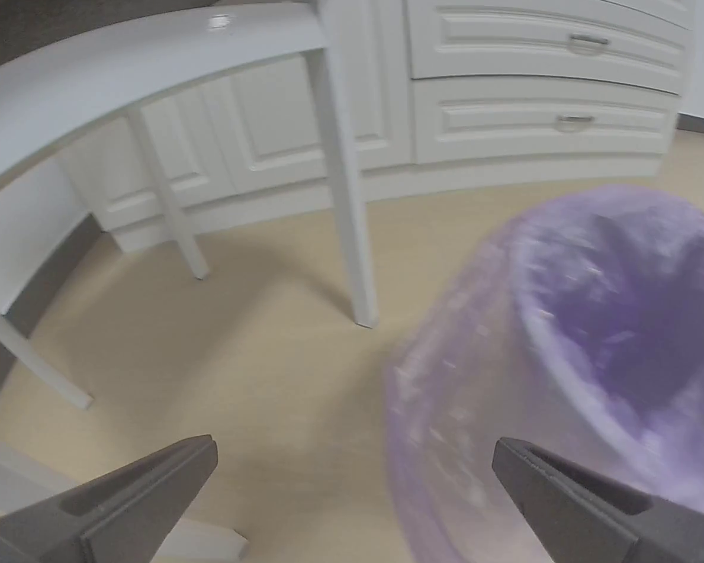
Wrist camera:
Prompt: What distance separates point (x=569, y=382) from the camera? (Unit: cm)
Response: Depth: 10.5 centimeters.

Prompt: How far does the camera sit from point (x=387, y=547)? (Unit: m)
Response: The camera is 0.236 meters from point (x=387, y=547).

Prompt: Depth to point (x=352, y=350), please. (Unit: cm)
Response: About 41.8 centimeters.

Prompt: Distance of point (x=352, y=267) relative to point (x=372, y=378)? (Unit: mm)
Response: About 143 millimeters.

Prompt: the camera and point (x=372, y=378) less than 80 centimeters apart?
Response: yep

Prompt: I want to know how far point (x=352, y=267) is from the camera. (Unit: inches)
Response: Around 14.7 inches.

